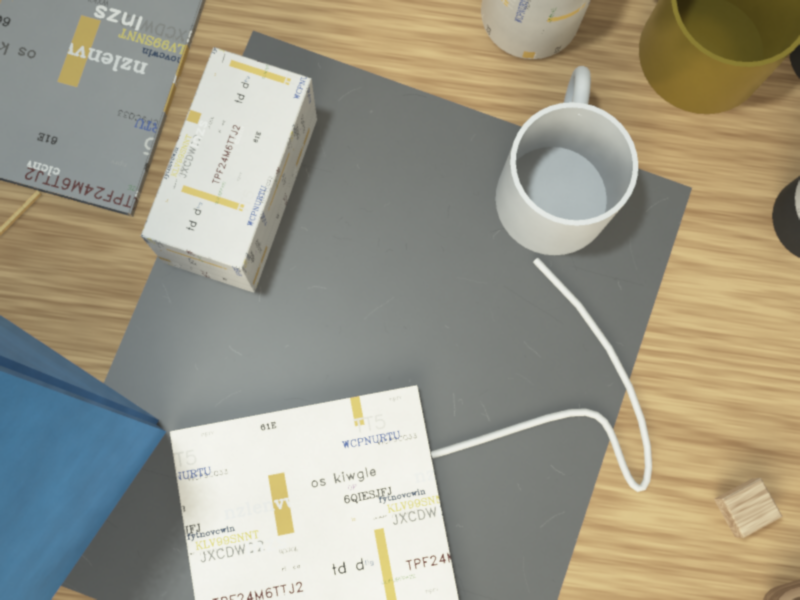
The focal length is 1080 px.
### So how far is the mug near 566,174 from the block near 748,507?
24.2 cm

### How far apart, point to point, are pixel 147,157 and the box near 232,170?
9.6 cm

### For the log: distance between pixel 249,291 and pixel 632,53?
30.8 cm

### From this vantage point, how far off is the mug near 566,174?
71.8 cm

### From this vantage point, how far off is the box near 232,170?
64.1 cm

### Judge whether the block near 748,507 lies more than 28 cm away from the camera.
Yep

